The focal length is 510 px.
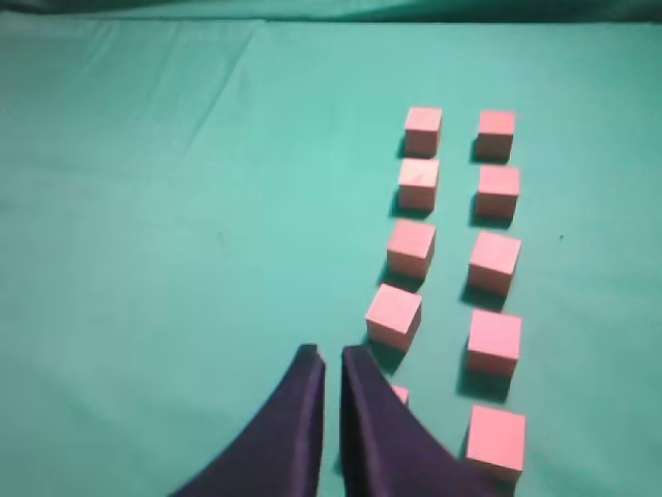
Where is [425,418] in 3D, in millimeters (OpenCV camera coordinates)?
(59, 120, 325)

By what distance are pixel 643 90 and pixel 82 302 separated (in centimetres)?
55.5

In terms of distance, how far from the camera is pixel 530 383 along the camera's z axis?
331 millimetres

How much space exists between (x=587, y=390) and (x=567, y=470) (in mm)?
53

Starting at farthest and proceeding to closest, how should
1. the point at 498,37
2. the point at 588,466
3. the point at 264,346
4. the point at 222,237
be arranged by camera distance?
1. the point at 498,37
2. the point at 222,237
3. the point at 264,346
4. the point at 588,466

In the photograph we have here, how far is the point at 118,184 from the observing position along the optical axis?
19.97 inches

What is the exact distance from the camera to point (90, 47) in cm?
70.8

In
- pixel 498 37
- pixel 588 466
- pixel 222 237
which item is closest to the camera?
pixel 588 466

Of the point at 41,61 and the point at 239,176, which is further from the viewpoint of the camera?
the point at 41,61

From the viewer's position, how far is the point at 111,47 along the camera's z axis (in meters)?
0.700

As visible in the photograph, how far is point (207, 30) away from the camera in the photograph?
69.8cm

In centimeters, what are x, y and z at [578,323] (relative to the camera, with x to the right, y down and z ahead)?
(17.0, 6.5, 35.4)

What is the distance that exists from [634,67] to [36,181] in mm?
630

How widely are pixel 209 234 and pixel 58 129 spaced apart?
27.4 centimetres

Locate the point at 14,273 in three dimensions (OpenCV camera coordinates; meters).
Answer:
(-0.273, 0.037, 0.440)

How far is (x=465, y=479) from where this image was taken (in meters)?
0.069

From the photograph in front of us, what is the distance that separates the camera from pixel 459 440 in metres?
0.314

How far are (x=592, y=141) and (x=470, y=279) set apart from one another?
20.0 centimetres

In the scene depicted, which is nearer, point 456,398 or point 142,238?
point 456,398

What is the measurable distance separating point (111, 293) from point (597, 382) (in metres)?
0.362

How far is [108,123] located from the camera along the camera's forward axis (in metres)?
0.582

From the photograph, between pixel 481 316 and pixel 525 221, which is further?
pixel 525 221

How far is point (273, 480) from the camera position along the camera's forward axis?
6.8 cm
